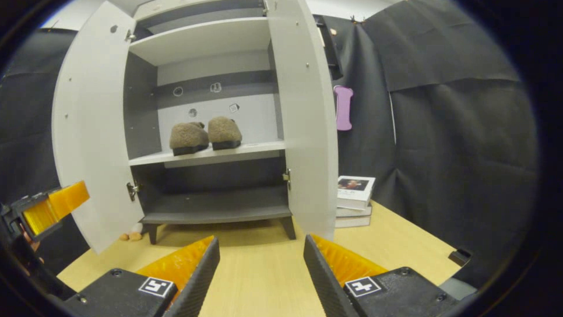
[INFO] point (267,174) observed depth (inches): 29.7
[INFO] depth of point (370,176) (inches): 44.1
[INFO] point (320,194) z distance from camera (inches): 10.8
